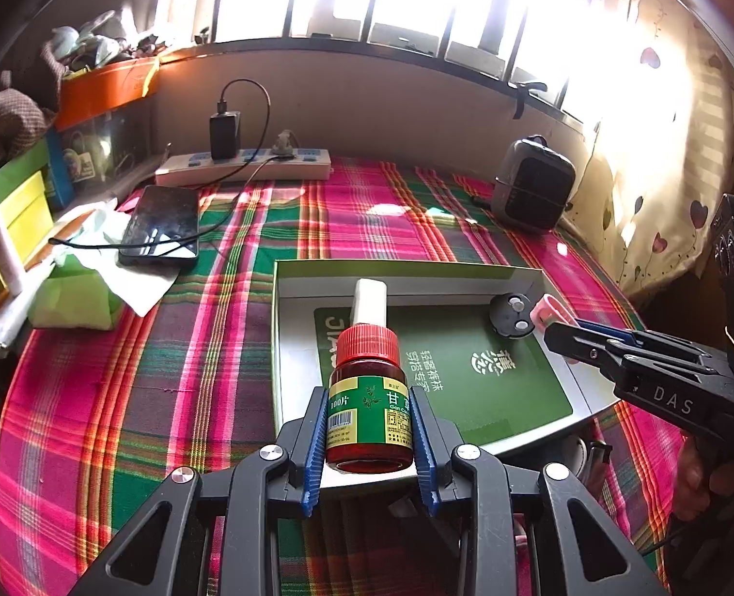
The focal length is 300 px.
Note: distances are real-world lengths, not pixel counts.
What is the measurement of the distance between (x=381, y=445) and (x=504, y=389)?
14.2 cm

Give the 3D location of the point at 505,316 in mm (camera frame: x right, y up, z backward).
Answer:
(114, -14, -227)

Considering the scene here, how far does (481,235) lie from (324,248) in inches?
8.16

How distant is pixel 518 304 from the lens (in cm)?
22.9

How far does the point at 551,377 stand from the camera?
0.676ft

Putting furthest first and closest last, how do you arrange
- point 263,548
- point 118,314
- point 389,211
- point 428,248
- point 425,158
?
point 425,158, point 389,211, point 428,248, point 118,314, point 263,548

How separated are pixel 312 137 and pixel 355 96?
11.0 cm

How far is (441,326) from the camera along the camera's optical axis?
0.224 m

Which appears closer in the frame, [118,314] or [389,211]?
[118,314]

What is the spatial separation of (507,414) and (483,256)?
7.67 inches

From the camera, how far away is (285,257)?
253mm

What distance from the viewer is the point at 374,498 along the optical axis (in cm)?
12.9

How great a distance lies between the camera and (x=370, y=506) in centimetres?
12.6

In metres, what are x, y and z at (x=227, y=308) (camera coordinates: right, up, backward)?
(-0.102, -0.007, -0.202)

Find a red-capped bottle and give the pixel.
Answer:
[369, 401]

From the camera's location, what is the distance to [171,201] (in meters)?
0.270

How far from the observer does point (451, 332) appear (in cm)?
22.2

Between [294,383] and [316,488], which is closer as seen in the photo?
[316,488]
